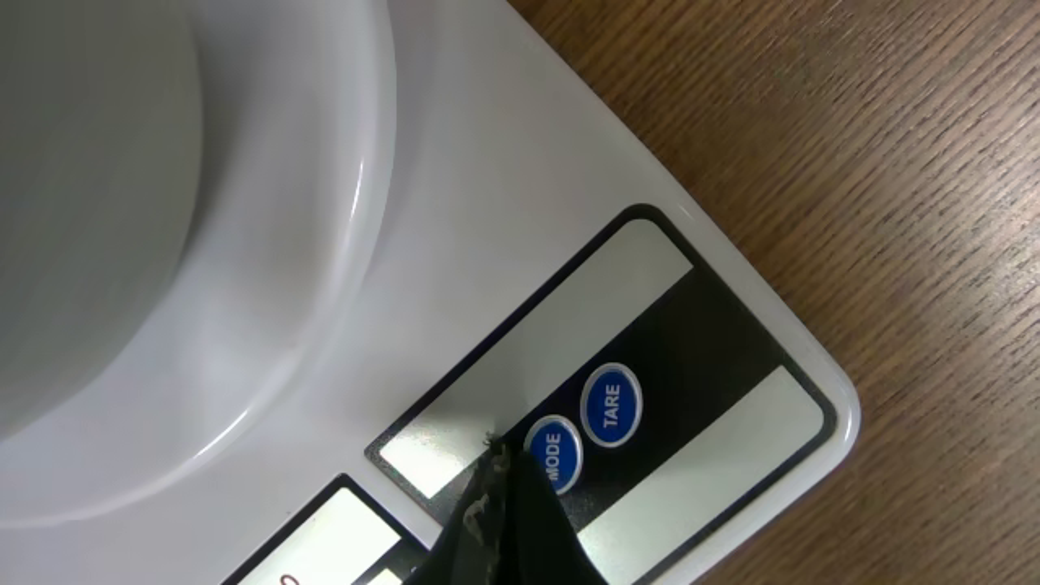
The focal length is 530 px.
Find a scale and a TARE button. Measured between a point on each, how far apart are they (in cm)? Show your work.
Scale: at (558, 277), depth ≈ 9.2 cm
TARE button: at (611, 395), depth ≈ 9.5 cm
Difference across the image ≈ 2.3 cm
Depth difference = 9.5 - 9.2 = 0.3 cm
Straight-line distance = √(difference across the image² + depth difference²) = √(2.3² + 0.3²) = 2.3 cm
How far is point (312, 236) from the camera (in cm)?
8.3
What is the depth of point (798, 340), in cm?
9.3
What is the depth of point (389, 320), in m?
0.094
